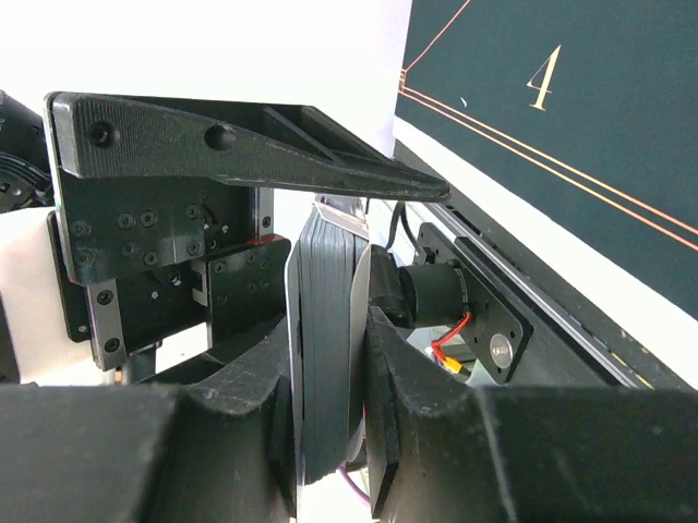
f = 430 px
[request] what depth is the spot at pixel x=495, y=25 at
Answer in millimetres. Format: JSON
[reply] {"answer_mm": 365}
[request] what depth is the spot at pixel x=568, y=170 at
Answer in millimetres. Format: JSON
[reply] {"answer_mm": 297}
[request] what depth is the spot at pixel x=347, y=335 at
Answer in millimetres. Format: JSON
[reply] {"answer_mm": 104}
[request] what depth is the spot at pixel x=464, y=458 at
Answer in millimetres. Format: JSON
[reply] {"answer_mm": 43}
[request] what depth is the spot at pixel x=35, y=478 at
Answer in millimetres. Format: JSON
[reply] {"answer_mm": 29}
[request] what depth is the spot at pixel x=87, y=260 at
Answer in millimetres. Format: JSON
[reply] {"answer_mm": 140}
